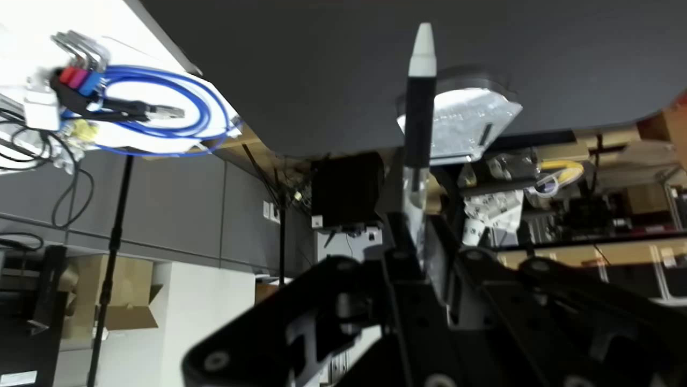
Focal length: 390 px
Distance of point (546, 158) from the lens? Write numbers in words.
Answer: one hundred sixty-one centimetres
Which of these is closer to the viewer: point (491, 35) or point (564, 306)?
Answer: point (564, 306)
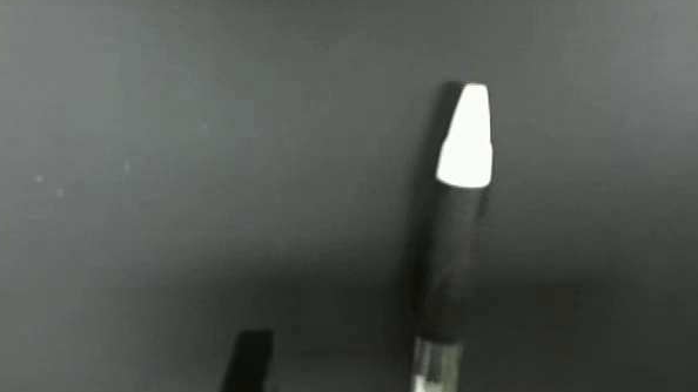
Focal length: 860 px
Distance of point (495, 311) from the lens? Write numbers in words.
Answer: nineteen centimetres
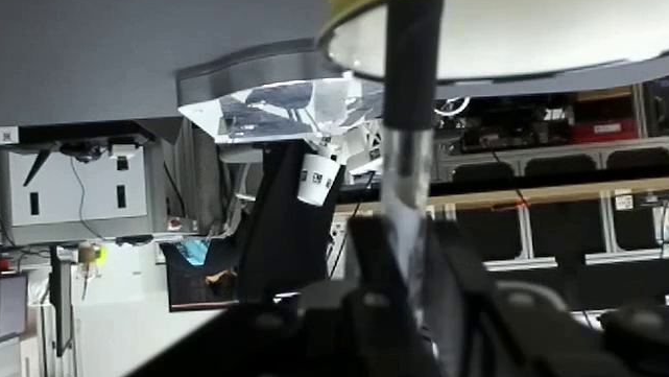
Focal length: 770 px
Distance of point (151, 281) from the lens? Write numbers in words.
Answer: four hundred seventy centimetres
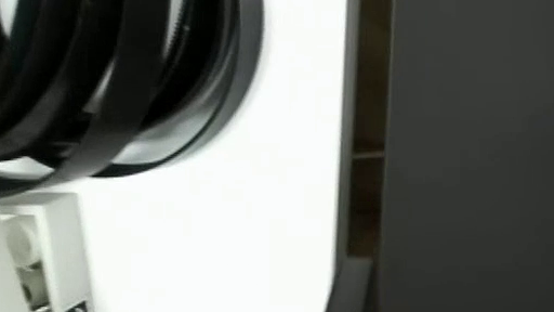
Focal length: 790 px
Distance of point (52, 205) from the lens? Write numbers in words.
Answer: fifty-four centimetres
